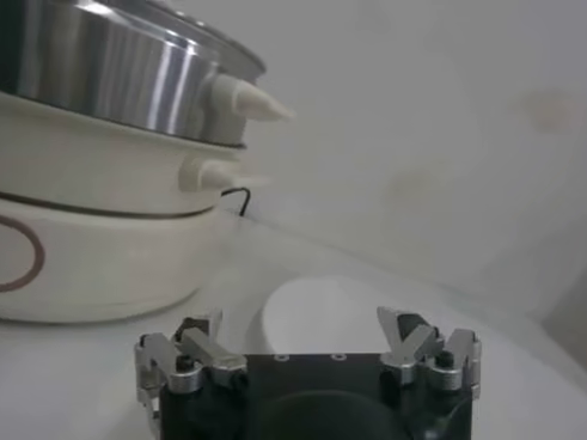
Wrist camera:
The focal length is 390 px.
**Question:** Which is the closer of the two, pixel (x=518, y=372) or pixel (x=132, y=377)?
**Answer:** pixel (x=132, y=377)

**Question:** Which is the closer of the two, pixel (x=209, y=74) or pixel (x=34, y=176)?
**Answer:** pixel (x=34, y=176)

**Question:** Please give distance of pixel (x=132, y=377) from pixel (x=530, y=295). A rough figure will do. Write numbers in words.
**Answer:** sixty-three centimetres

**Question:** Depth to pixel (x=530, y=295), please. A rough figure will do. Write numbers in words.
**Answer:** sixty-five centimetres

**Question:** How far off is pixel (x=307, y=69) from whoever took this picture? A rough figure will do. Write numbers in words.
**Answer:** sixty-three centimetres

